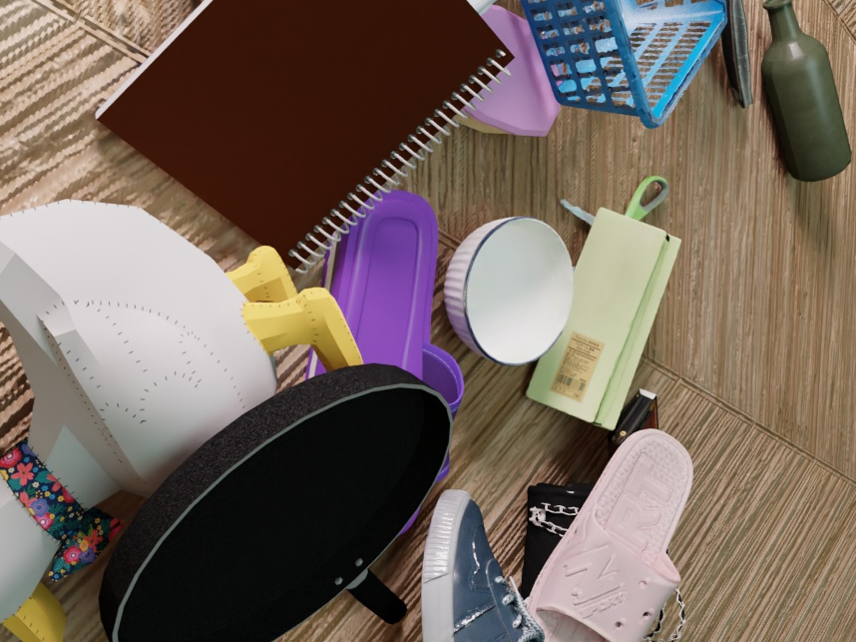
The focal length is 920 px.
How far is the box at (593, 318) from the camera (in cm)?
84.6
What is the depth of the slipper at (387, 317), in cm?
66.5
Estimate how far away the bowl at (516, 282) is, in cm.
73.8
